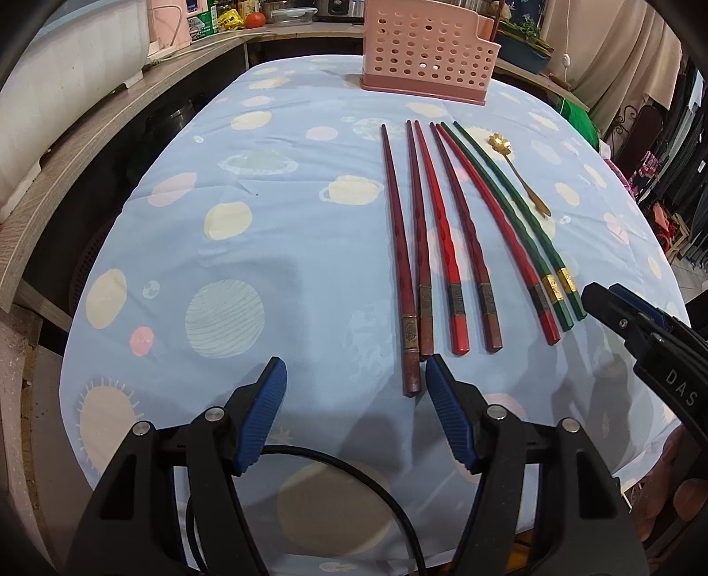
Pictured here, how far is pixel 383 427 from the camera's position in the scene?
0.112 m

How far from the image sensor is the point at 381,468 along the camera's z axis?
0.336ft

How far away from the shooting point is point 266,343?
0.129m

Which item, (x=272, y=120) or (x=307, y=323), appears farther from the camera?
(x=272, y=120)

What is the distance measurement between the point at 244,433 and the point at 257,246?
0.116 meters

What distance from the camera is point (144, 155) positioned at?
421mm

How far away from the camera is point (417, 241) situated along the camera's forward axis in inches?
6.47

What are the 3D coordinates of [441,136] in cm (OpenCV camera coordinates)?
(8.8, -15.4, 23.6)

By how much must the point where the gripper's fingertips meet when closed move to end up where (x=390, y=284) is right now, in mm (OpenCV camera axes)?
(20, -36, 18)

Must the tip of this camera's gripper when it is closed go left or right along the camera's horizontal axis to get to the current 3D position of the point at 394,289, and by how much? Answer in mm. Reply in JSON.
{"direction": "right", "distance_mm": 22}

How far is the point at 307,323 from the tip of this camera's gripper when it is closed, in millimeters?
29

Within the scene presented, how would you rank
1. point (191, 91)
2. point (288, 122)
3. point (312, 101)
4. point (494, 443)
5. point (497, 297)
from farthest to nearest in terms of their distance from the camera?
point (191, 91) → point (312, 101) → point (288, 122) → point (497, 297) → point (494, 443)

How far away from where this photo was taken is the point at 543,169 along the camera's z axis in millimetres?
229

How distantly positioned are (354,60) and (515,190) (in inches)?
16.46

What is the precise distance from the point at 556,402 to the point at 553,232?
139 millimetres

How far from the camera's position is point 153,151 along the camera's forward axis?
421mm

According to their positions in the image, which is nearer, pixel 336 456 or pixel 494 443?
pixel 494 443

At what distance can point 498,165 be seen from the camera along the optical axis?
0.220 m

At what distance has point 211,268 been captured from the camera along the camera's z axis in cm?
14.8

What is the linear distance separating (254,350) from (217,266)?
0.195 ft

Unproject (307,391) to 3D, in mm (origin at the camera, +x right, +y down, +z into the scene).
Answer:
(-22, 48, 119)

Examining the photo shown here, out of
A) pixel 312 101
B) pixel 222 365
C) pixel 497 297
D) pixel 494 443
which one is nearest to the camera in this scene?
pixel 494 443

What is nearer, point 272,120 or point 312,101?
point 272,120

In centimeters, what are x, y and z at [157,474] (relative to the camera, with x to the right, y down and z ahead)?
(-5.6, 5.3, 4.8)

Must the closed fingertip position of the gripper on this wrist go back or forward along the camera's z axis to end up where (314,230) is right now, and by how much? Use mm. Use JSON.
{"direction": "forward", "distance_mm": 34}

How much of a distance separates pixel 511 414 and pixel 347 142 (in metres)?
0.231

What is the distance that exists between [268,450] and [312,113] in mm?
298
